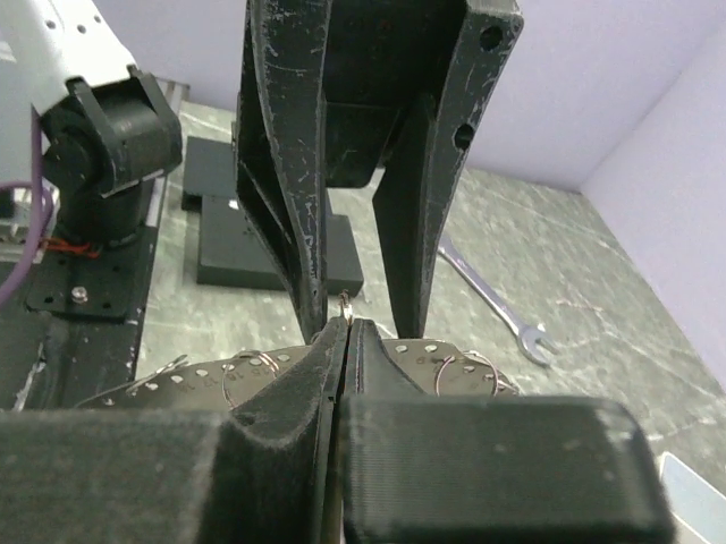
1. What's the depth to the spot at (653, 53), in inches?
28.8 in.
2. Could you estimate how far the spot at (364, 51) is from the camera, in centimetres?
16.2 cm.
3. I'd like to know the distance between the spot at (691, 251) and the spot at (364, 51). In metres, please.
0.728 m.
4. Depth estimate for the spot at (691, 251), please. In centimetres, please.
70.6 cm.
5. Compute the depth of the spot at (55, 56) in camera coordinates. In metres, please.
0.325 m.
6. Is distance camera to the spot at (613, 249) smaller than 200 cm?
Yep.
